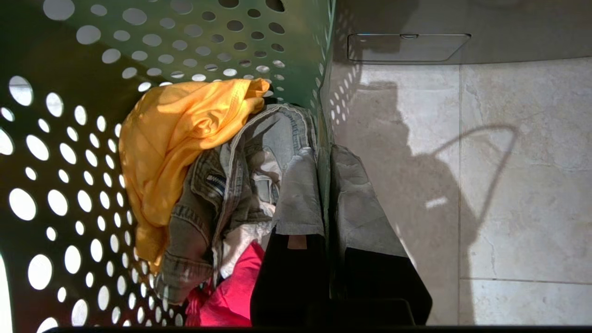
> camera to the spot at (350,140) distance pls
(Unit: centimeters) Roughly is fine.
58
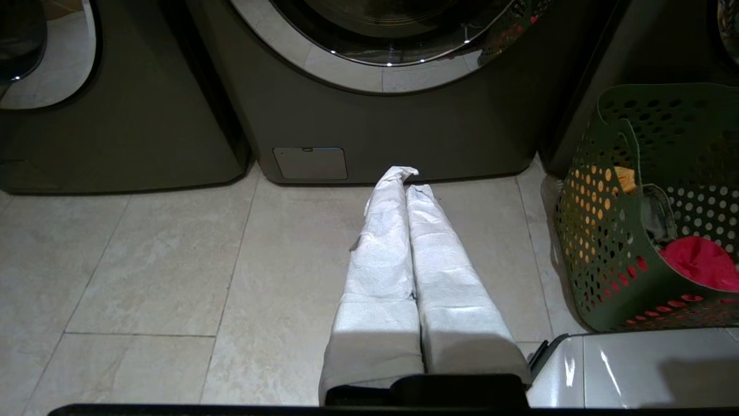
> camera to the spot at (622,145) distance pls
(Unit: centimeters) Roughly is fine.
57
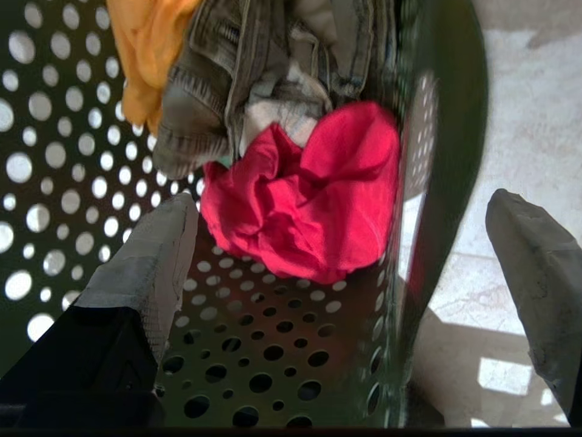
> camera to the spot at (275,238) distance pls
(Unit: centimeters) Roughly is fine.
36
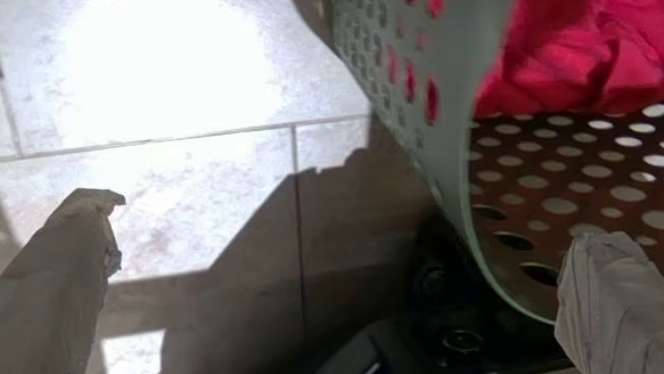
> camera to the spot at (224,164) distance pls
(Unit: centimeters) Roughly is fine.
58
